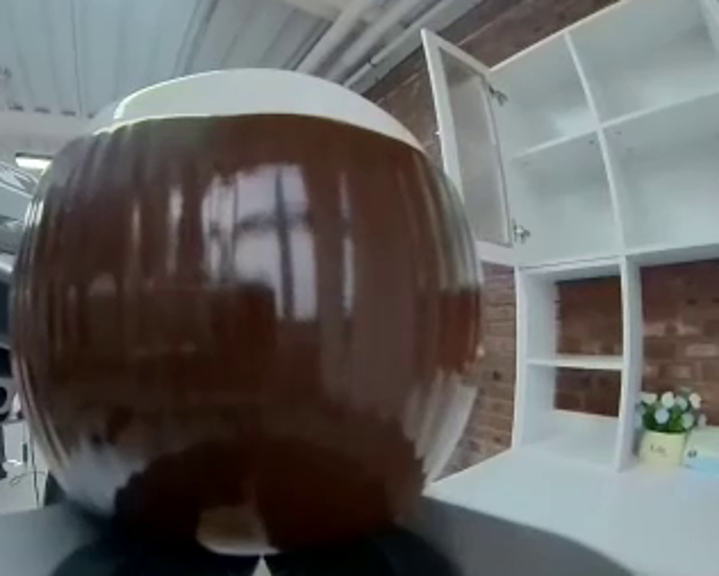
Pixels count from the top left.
What distance is there between the surface at (544, 470) and the surface at (437, 48), in m?
=> 1.16 m
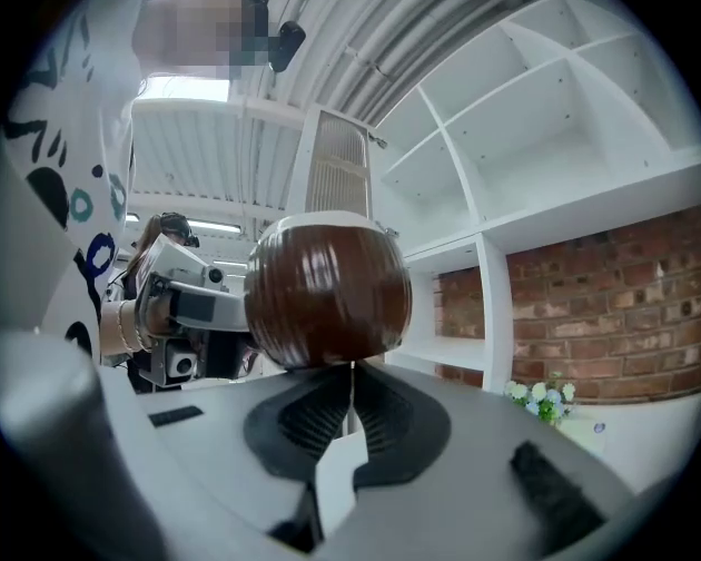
What distance is there between the surface at (250, 214) and the surface at (447, 303), in m?
=> 3.43 m
